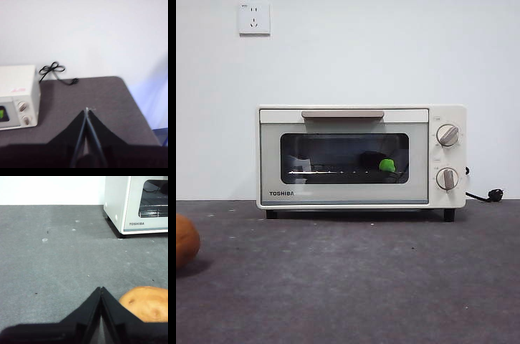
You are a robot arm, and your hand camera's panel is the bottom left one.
What left-right shift would put the TCP in line with the round orange-brown potato at pixel (x=155, y=305)? Write numbers in words.
Answer: right: six centimetres
What is the up/down distance the TCP must travel in the tool frame to align with the round orange-brown potato at pixel (x=155, y=305)? Write numbers in words.
Answer: down: five centimetres
Along the approach direction, how far is the round orange-brown potato at pixel (x=155, y=305) past the fingertips? Write numbers in words.
Answer: five centimetres
